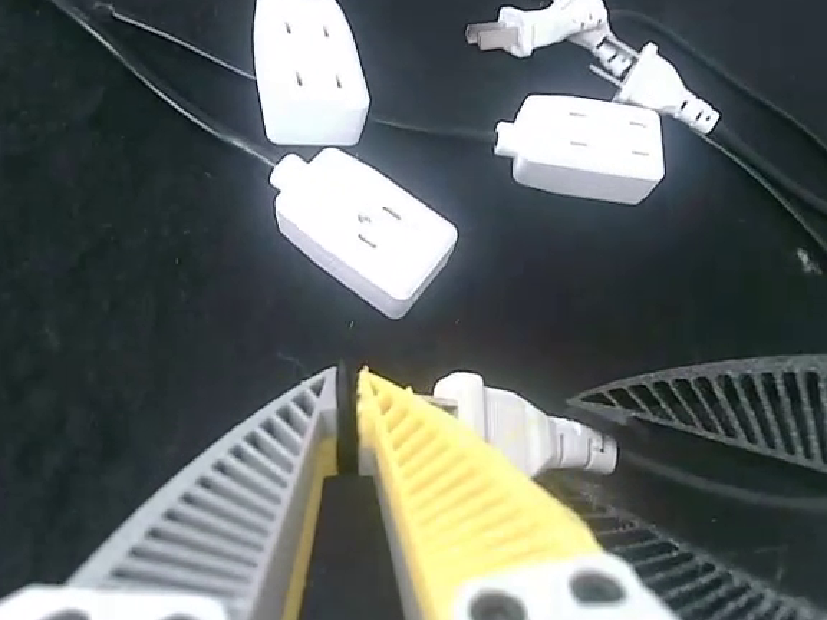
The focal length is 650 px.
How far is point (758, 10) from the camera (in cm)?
28.8
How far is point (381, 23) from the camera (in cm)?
23.6
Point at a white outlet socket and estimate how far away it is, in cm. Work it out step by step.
Position in the image: (368, 231)
Opposite edges: (280, 165), (431, 279)
Size in pixels = √((431 - 280)² + (279 - 165)²) = 189 px
True size ≈ 5.6 cm
Distance from the camera = focal length · true size / size in pixels = 650 · 5.6 / 189 = 19.3 cm
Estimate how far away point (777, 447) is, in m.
0.113
